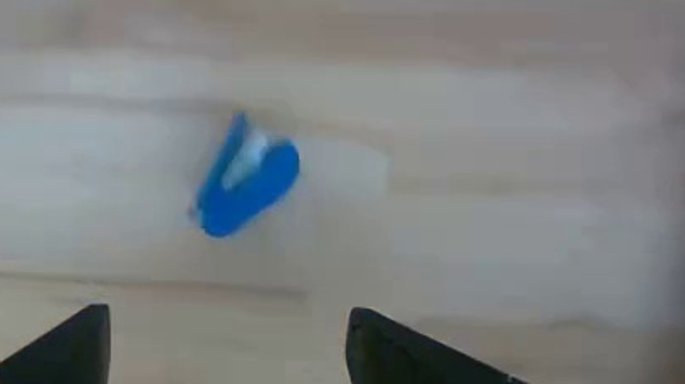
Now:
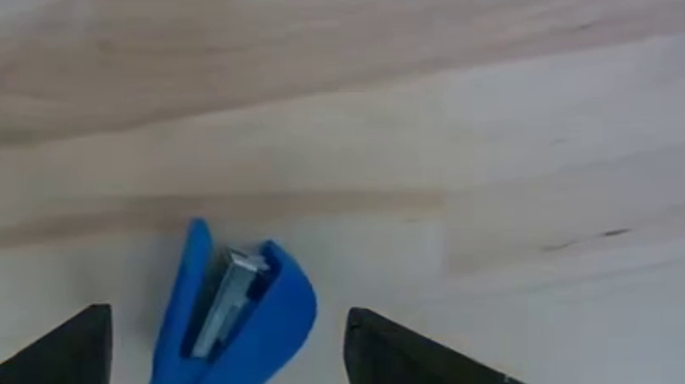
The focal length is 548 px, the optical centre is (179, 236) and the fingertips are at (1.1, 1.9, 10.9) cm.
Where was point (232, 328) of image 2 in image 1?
[248, 172]
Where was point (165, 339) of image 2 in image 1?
[208, 176]
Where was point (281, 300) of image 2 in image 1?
[277, 162]
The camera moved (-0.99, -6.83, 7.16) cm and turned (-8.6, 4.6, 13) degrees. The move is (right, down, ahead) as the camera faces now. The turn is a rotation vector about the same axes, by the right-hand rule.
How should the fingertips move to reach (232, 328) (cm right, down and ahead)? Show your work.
Match in image 1: (248, 172)
Lens distortion: small
Corrected for the turn = (248, 172) rotated by (8.6, -4.6, -13) degrees = (179, 78)
Parallax in y = 78 - 328 = -250 px
Pixels from centre = 78 - 236 = -158 px
Depth = (focal length * move down - pixels from centre * move ahead) / parallax = (548 * (-6.83) - (-158) * 7.16) / (-250) = (-3742.84 - (-1131.28)) / (-250) = -2611.56 / (-250) = 10.4 cm
Right of the camera = (x - centre x) * depth / focal length = (232 - 179) * 10.4 / 548 = 1.0 cm
Down from the camera = (y - centre y) * depth / focal length = (328 - 236) * 10.4 / 548 = 1.7 cm
From the fingertips = (right, down, depth) - fingertips = (1.0, 1.7, 10.4) - (1.1, 1.9, 10.9) = (-0.1, -0.2, -0.5) cm
Would closing now pinch that exact spot? yes
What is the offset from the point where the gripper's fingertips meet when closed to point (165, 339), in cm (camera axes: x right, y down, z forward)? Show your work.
Match in image 1: (208, 176)
Lens distortion: small
Corrected for the turn = (208, 176) rotated by (8.6, -4.6, -13) degrees = (140, 91)
Parallax in y = 91 - 339 = -248 px
Pixels from centre = 91 - 236 = -145 px
Depth = (focal length * move down - pixels from centre * move ahead) / parallax = (548 * (-6.83) - (-145) * 7.16) / (-248) = (-3742.84 - (-1038.2)) / (-248) = -2704.64 / (-248) = 10.9 cm
Right of the camera = (x - centre x) * depth / focal length = (165 - 179) * 10.9 / 548 = -0.3 cm
Down from the camera = (y - centre y) * depth / focal length = (339 - 236) * 10.9 / 548 = 2.0 cm
From the fingertips = (right, down, depth) - fingertips = (-0.3, 2.0, 10.9) - (1.1, 1.9, 10.9) = (-1.4, 0.1, 0.0) cm
Would closing now pinch that exact spot? yes
